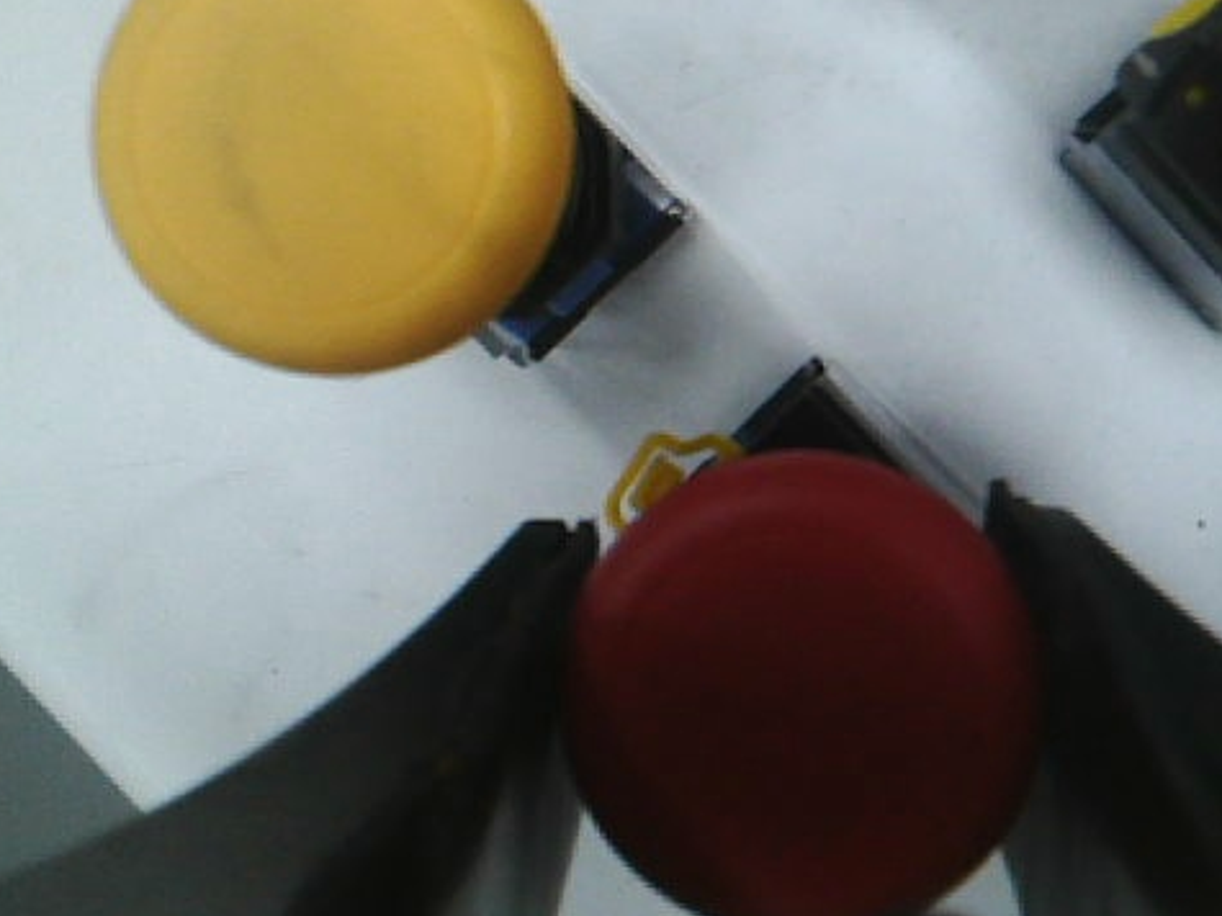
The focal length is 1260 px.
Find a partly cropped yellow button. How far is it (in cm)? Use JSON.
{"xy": [338, 119], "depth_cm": 9.9}
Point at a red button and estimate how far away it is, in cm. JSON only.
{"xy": [801, 690], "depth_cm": 9.8}
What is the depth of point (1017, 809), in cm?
10.0
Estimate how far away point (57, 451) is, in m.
0.176
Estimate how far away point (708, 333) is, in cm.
17.3
